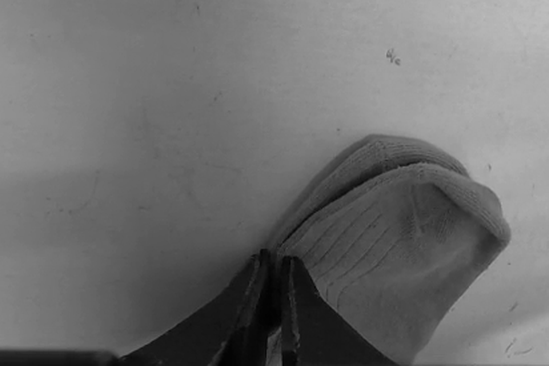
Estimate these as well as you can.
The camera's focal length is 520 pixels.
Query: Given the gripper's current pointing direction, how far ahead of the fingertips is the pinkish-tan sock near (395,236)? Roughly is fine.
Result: About 18 millimetres
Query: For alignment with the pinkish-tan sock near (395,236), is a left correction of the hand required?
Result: No
